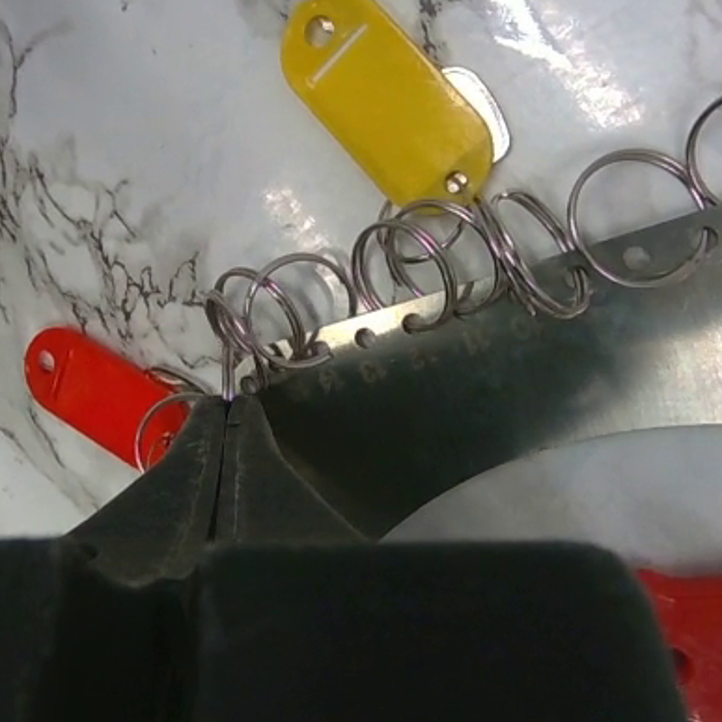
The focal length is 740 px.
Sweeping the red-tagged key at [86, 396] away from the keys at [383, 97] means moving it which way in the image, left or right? Left
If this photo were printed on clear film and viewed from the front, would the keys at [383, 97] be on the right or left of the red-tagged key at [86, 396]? Right
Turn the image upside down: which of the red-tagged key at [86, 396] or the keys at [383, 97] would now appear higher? The red-tagged key
